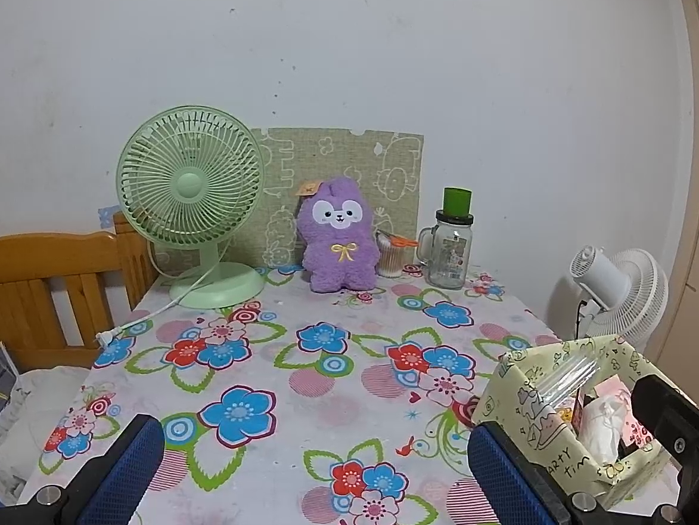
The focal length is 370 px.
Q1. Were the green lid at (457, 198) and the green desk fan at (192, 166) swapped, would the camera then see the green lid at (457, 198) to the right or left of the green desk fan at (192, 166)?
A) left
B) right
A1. A

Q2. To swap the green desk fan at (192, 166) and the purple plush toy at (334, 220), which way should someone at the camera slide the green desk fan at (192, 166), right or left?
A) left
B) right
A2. B

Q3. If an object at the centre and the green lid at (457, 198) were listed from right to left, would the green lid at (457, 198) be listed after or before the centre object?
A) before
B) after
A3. A

